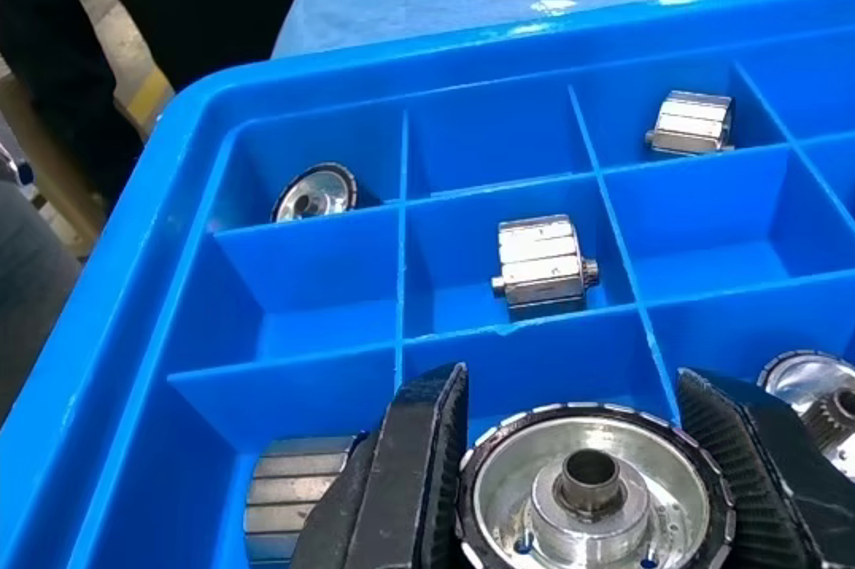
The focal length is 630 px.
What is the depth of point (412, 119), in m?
0.19
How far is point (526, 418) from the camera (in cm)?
9.0
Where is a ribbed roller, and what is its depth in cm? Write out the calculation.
Position in the image: (595, 515)
Edge pixels: (464, 555), (727, 555)
Span in the image = 727 − 464 = 263 px
Real span ≈ 3.0 cm
Distance from the camera = focal length × real span ÷ span in the image = 630 × 3.0 ÷ 263 = 7.2 cm
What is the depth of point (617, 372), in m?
0.15
